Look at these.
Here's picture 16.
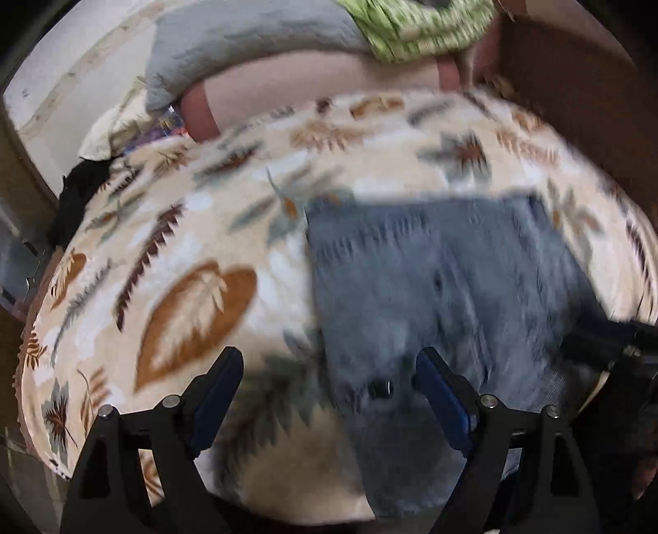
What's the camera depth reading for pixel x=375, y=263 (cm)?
15.7
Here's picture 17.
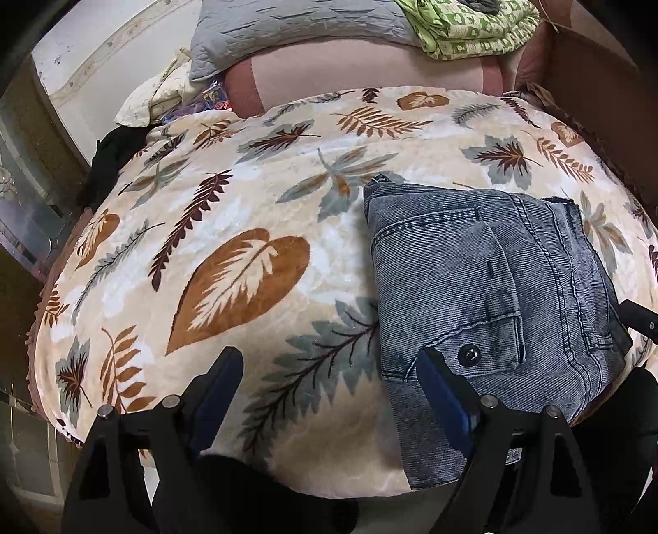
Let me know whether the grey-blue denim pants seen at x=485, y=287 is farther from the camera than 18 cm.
no
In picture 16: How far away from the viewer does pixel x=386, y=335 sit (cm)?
14.0
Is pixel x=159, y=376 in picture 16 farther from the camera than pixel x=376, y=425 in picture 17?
yes
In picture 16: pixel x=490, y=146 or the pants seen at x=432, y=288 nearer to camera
pants seen at x=432, y=288
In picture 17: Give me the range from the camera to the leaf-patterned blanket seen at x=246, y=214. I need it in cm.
28.6
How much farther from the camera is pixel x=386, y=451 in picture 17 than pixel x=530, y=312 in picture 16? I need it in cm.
2.7
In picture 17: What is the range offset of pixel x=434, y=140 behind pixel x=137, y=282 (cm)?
6.4
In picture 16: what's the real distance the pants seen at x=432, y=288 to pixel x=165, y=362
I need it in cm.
22.4
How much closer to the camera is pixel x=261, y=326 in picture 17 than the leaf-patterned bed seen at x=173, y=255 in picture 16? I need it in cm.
7.4
